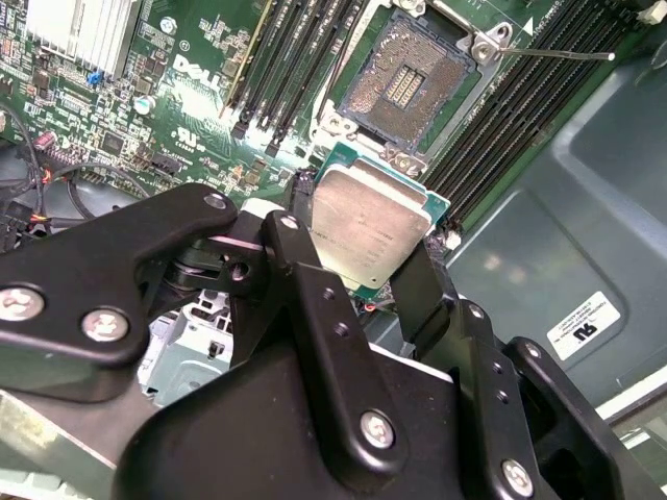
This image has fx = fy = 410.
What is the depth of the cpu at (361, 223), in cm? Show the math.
True size ≈ 4.2 cm
Edges: (313, 194), (410, 252)
Size in the image = √((410 - 313)² + (252 - 194)²) = 113 px
Depth = focal length · true size / size in the image = 410 · 4.2 / 113 = 15.2 cm
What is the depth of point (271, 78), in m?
0.219
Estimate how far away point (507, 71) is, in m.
0.218
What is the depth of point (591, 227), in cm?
18.9
